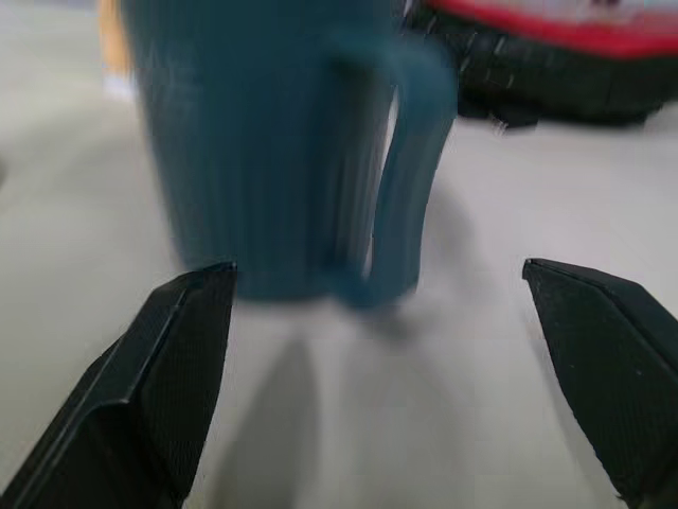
Which object, the spot at <261, 477> or the spot at <161, 448>, has more distance to the camera?
The spot at <261, 477> is the more distant one.

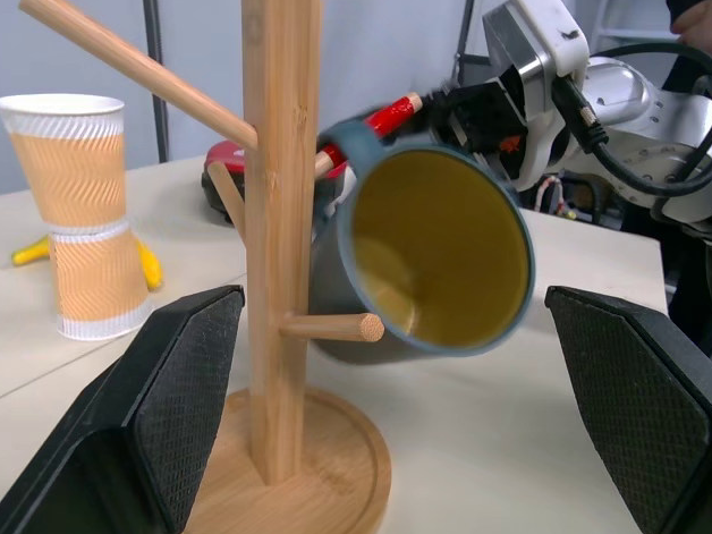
Which object, the spot at <192, 89> or the spot at <616, 425>, has more distance to the camera?
The spot at <192, 89> is the more distant one.

